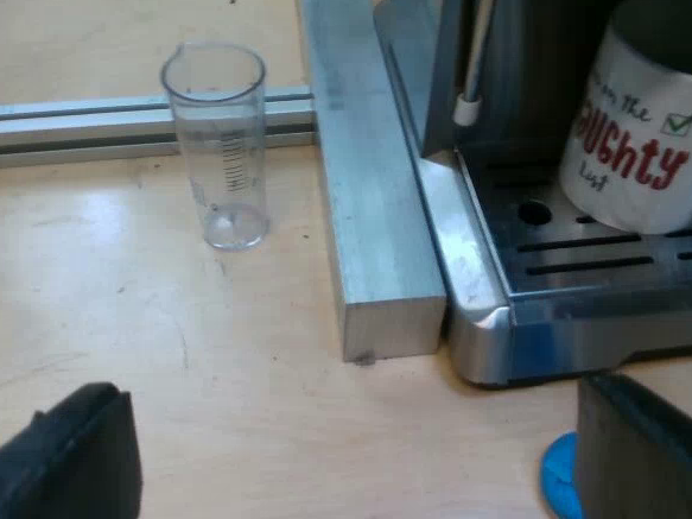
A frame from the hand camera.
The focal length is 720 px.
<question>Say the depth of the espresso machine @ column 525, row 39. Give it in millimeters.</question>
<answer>Looks like 364 millimeters.</answer>
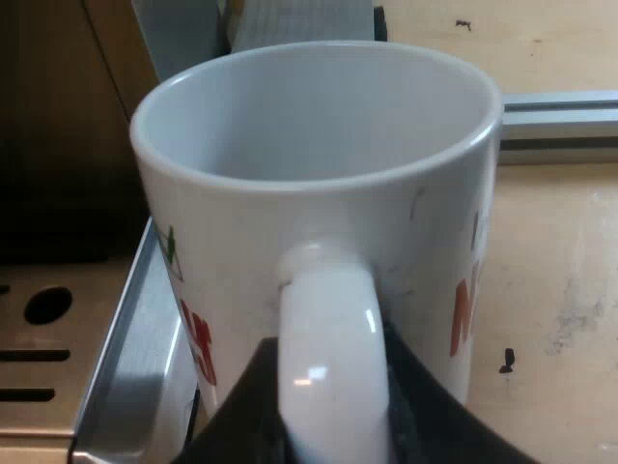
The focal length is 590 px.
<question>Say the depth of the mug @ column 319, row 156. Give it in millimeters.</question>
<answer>Looks like 174 millimeters.</answer>
